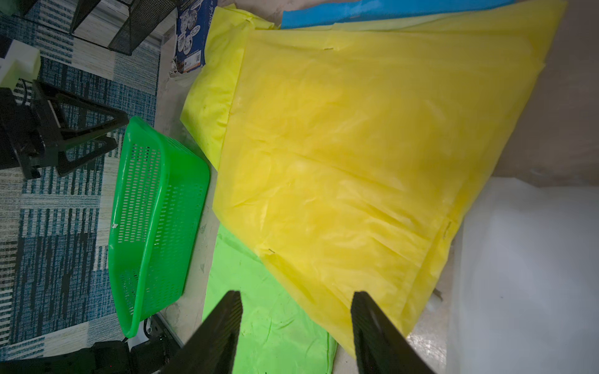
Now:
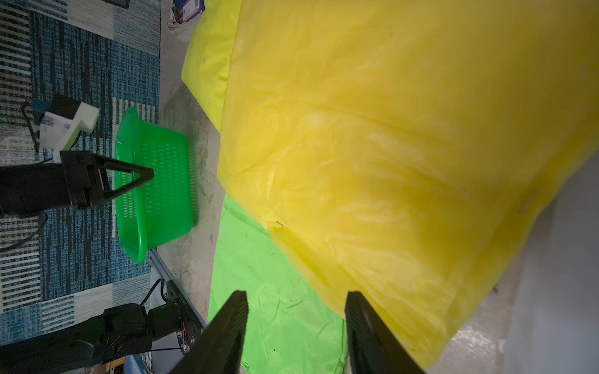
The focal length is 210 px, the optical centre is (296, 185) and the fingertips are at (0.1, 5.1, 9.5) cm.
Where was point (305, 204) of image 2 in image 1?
[293, 234]
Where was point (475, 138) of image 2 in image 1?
[410, 187]
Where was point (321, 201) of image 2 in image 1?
[307, 231]
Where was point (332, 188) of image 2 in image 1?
[315, 220]
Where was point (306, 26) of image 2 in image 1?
[293, 96]
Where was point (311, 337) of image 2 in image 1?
[300, 355]
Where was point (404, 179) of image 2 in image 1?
[367, 214]
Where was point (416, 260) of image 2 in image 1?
[378, 275]
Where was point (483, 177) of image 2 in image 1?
[418, 214]
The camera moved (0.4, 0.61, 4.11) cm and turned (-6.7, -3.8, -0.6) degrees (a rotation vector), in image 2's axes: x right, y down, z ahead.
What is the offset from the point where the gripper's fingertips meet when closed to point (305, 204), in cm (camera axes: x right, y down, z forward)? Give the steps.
In image 1: (293, 234)
Lens distortion: small
Without the rotation = (293, 234) rotated by (6.7, 3.8, 0.6) degrees = (306, 209)
Disparity in y = 209 - 204 = 5 px, too small to triangulate
Estimated depth ~ 18.0 cm
Right of the camera = (x - centre x) * depth / focal length = (305 - 296) * 18.0 / 210 = 0.8 cm
Down from the camera = (y - centre y) * depth / focal length = (204 - 185) * 18.0 / 210 = 1.6 cm
Offset = (right, down, depth) - fingertips = (0.8, 1.6, 18.0) - (0.1, 5.1, 9.5) = (0.7, -3.5, 8.5) cm
Between the fingers? no
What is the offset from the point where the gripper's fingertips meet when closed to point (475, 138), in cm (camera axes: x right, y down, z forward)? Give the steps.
In image 1: (410, 187)
Lens distortion: small
Without the rotation = (410, 187) rotated by (6.7, 3.8, 0.6) degrees = (430, 163)
Disparity in x = 430 - 475 = -45 px
Pixels from centre = 430 - 296 = 134 px
Depth = (focal length * move right - pixels from centre * move ahead) / disparity = (210 * 0.4 - 134 * 4.11) / (-45) = (84 - 550.74) / (-45) = -466.74 / (-45) = 10.4 cm
Right of the camera = (x - centre x) * depth / focal length = (475 - 296) * 10.4 / 210 = 8.9 cm
Down from the camera = (y - centre y) * depth / focal length = (138 - 185) * 10.4 / 210 = -2.3 cm
Offset = (right, down, depth) - fingertips = (8.9, -2.3, 10.4) - (0.1, 5.1, 9.5) = (8.8, -7.4, 0.9) cm
Between the fingers? no
